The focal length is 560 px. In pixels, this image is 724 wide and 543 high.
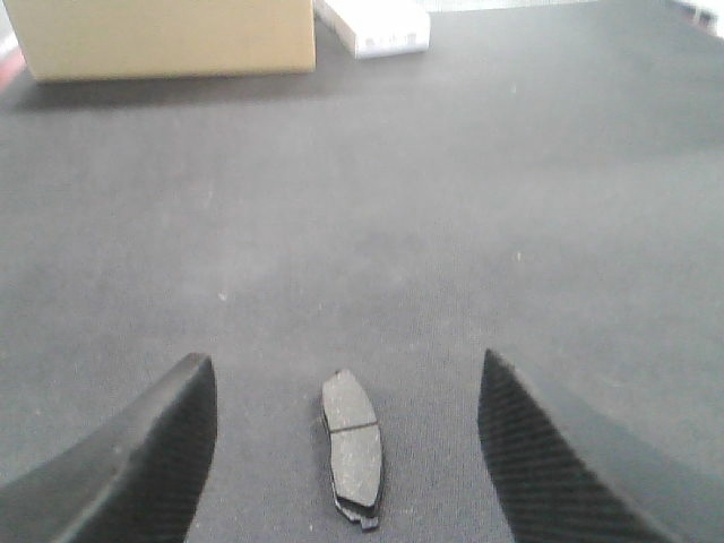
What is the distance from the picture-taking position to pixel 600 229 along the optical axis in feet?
1.862

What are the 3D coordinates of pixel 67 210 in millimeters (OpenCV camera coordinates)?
(-306, -40, 612)

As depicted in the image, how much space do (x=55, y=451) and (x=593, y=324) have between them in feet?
1.352

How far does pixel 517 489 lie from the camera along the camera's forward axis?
10.1cm

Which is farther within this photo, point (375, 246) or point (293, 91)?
point (293, 91)

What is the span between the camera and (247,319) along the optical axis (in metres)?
0.473

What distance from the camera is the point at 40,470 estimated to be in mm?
76

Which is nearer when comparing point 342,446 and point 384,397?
point 342,446

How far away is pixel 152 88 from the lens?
883 mm

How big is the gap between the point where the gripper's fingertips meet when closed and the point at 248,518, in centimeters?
26.5

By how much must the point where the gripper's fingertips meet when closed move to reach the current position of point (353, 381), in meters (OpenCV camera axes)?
(0.003, 0.067, 0.282)

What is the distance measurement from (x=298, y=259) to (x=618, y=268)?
297 mm

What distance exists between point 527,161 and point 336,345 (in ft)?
1.225

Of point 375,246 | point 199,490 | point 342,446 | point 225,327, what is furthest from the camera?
point 375,246

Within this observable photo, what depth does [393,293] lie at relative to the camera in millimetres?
496

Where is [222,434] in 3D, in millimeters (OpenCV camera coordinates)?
(-87, 129, 386)

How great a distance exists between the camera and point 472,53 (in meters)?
0.989

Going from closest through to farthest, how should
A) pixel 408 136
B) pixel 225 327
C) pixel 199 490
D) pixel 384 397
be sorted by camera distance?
pixel 199 490, pixel 384 397, pixel 225 327, pixel 408 136

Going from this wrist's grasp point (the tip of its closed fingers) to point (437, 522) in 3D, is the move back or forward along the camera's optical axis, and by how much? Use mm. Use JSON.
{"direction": "forward", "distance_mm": 216}

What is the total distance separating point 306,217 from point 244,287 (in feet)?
0.400

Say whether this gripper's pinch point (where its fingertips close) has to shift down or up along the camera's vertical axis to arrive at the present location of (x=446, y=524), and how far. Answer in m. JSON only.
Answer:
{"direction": "down", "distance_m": 0.135}

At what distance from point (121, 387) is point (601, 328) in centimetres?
37.8

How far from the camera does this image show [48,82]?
910mm

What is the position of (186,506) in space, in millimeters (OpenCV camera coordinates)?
(-29, 46, 101)

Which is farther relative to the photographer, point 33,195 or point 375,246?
point 33,195

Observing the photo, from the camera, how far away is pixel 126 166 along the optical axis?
27.10 inches

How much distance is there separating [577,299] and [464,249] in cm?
11.2
